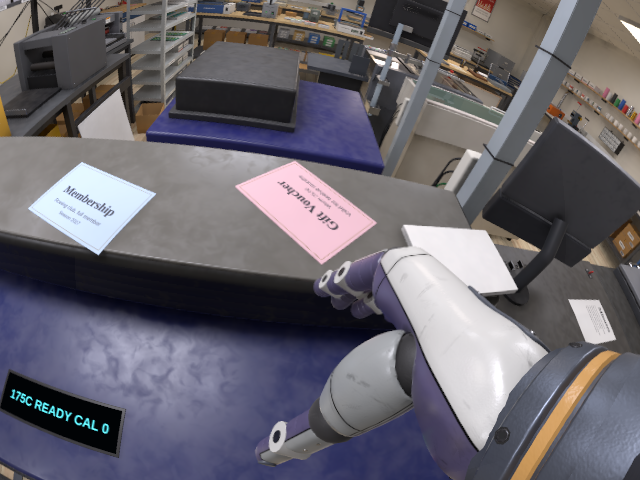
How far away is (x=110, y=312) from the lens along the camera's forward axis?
17.77 inches

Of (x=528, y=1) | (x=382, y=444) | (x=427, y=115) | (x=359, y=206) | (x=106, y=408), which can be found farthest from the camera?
(x=528, y=1)

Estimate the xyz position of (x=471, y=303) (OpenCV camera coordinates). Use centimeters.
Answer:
(4.8, 2.0, 9.0)

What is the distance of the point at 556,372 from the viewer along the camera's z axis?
0.050 meters

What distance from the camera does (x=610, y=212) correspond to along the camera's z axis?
65.3 cm

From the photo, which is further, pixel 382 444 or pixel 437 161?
pixel 437 161

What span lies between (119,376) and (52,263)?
21.6 centimetres

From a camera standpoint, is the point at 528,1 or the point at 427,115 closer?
the point at 427,115

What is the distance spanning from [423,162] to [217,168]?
178.0 centimetres

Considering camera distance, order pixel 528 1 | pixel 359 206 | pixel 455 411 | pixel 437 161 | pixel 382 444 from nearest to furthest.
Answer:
pixel 455 411 < pixel 382 444 < pixel 359 206 < pixel 437 161 < pixel 528 1

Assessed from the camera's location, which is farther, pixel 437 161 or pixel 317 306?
pixel 437 161

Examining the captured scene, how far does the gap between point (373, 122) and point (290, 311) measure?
7.340 feet

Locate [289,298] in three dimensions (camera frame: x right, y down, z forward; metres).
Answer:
(-0.045, 0.086, 0.451)

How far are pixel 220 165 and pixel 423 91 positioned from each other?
141.4cm

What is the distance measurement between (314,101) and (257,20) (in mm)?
3123

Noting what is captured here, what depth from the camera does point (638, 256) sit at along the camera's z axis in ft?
9.685

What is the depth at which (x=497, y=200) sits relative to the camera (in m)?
0.828

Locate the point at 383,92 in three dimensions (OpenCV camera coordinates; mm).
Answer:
(486, -1128, 2179)

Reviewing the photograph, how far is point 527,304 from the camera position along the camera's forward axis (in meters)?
0.885

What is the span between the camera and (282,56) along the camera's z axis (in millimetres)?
1245

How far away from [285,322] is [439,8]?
2.167 m

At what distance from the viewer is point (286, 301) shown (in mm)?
457

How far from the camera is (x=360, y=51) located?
237.9cm
